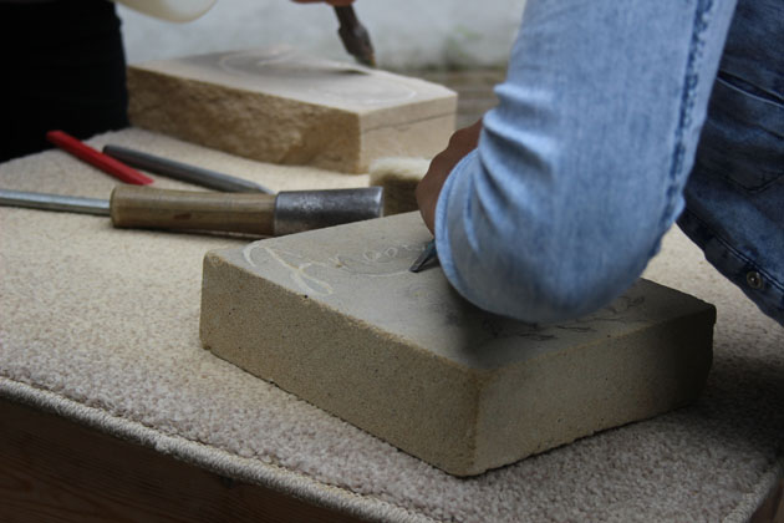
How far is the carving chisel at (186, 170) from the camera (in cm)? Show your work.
Edges: (102, 148), (269, 193)
Actual size parallel to the image plane ≈ 15.1 cm
Apparent size = sqrt((269 - 102)^2 + (193 - 148)^2) = 173 px
Focal length ≈ 1880 px
Distance = focal length * actual size / apparent size = 1880 * 15.1 / 173 = 164.1 cm
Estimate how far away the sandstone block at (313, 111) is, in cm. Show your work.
Edges: (127, 84), (454, 130)
Actual size parallel to the image plane ≈ 30.7 cm
Apparent size = sqrt((454 - 127)^2 + (130 - 84)^2) = 330 px
Distance = focal length * actual size / apparent size = 1880 * 30.7 / 330 = 174.9 cm
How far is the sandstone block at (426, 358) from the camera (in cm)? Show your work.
Edges: (202, 258), (689, 401)
Actual size parallel to the image plane ≈ 32.8 cm
Apparent size = sqrt((689 - 202)^2 + (401 - 258)^2) = 508 px
Distance = focal length * actual size / apparent size = 1880 * 32.8 / 508 = 121.4 cm
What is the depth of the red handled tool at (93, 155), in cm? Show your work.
Edges: (47, 133), (146, 185)
Actual size parallel to the image plane ≈ 9.9 cm
Apparent size = sqrt((146 - 47)^2 + (185 - 133)^2) = 112 px
Distance = focal length * actual size / apparent size = 1880 * 9.9 / 112 = 166.2 cm
